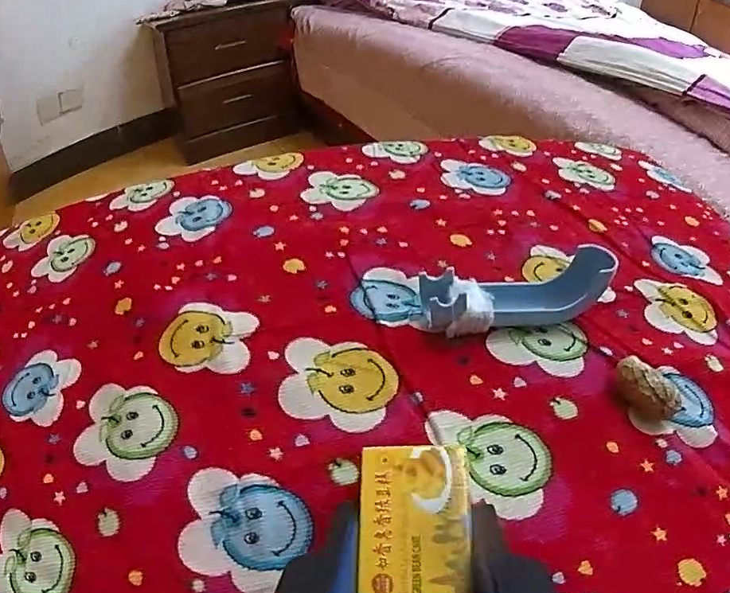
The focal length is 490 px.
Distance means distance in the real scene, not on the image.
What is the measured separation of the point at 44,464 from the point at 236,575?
0.08 meters

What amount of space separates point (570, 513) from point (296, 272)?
13.4 cm

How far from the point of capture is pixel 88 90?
1.45 meters

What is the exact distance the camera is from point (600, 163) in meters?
0.28

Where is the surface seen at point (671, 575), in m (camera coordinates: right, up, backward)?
(0.083, -0.073, -0.098)

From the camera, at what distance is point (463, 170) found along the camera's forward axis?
260 mm

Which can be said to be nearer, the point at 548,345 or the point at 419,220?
the point at 548,345

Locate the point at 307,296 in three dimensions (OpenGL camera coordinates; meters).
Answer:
(-0.022, 0.000, -0.185)

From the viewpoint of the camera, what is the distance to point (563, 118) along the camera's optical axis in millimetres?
713

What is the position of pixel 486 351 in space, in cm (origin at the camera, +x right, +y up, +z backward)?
(4.1, -1.8, -16.2)

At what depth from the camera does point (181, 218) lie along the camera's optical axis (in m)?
0.23

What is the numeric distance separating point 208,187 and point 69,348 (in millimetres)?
116

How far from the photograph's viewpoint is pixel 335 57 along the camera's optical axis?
1.24 meters

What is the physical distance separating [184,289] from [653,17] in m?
3.46

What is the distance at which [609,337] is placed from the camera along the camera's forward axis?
0.549ft

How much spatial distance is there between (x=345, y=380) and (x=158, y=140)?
1.85 m

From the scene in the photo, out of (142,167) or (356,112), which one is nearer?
(356,112)

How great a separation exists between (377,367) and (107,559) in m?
0.10

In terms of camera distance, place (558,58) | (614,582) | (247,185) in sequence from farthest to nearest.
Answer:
(558,58)
(247,185)
(614,582)

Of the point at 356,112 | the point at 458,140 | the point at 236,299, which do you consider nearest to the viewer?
the point at 236,299

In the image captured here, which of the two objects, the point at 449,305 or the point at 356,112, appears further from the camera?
the point at 356,112

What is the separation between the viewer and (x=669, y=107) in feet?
2.35

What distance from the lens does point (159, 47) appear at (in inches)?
52.80
